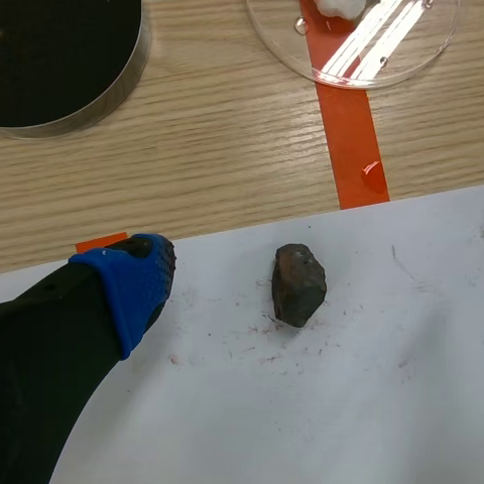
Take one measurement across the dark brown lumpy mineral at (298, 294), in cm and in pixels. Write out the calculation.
True size ≈ 2.9 cm
Edges: (298, 244), (298, 327)
Size in the image = 327 - 244 = 83 px
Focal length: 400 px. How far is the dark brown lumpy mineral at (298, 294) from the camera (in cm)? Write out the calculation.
Distance = focal length * true size / size in the image = 400 * 2.9 / 83 = 14.0 cm
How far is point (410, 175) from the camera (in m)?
0.156
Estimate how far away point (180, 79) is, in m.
0.153
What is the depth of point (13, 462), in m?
0.062
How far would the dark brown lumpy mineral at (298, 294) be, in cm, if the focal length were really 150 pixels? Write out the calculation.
Distance = focal length * true size / size in the image = 150 * 2.9 / 83 = 5.2 cm
